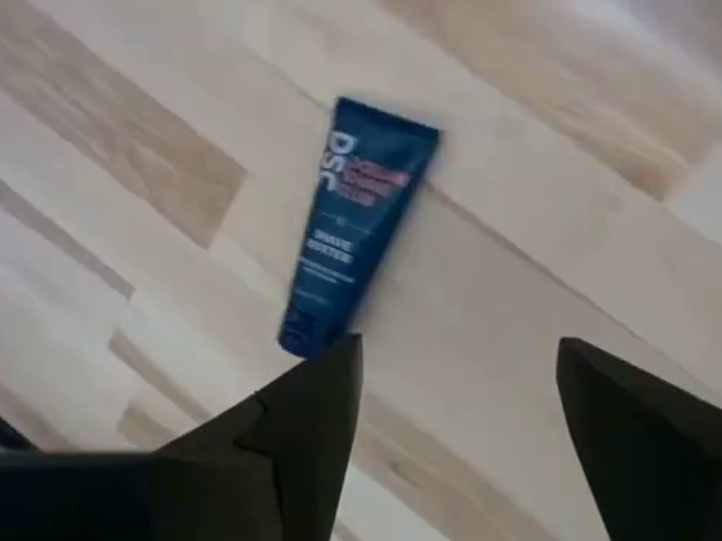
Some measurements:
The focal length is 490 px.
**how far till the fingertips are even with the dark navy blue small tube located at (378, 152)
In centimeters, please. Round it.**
10

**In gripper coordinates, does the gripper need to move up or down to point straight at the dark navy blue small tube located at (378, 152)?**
up

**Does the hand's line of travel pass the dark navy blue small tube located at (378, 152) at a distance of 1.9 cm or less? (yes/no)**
No

